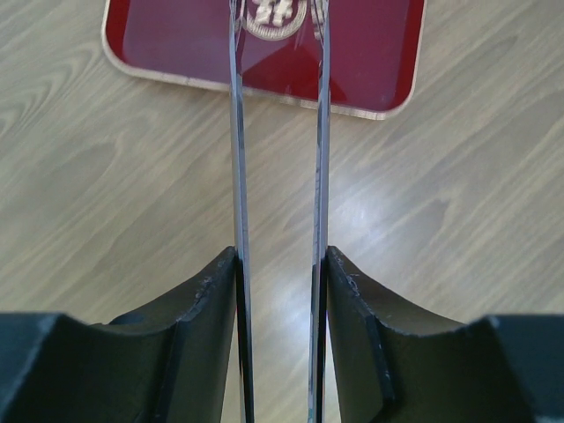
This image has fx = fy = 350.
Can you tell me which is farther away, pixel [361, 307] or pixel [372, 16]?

Pixel [372, 16] lies farther out.

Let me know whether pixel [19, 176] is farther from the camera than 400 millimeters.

Nope

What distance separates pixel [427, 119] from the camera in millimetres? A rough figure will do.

Depth: 275 millimeters.

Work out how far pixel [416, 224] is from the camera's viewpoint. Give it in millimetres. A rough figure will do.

Somewhere near 276 millimeters.

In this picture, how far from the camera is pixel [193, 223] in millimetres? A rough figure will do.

Maybe 265 millimeters.

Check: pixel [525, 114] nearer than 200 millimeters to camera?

Nope

